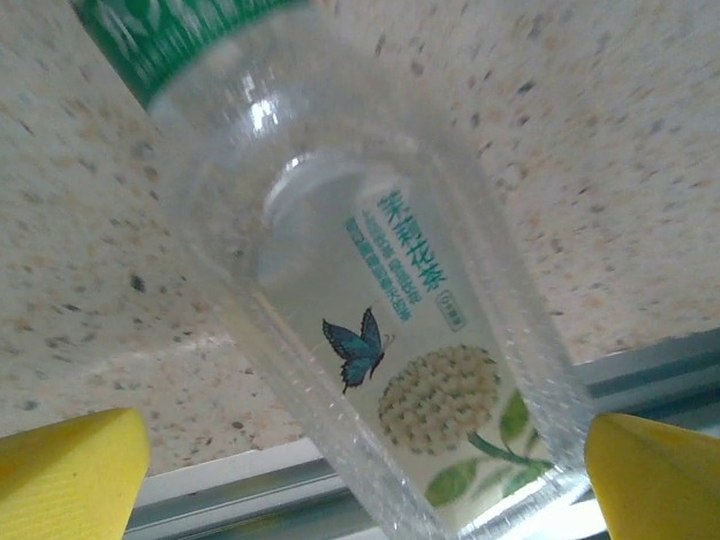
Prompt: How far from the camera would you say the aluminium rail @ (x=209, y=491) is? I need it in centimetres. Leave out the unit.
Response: 15

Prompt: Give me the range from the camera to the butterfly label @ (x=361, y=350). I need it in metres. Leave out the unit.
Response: 0.08

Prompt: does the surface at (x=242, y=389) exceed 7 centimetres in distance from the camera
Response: Yes.

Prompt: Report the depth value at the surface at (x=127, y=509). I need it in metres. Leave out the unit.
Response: 0.09

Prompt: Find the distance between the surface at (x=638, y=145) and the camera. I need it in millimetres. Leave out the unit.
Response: 143

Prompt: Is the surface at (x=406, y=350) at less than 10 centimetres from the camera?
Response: Yes.

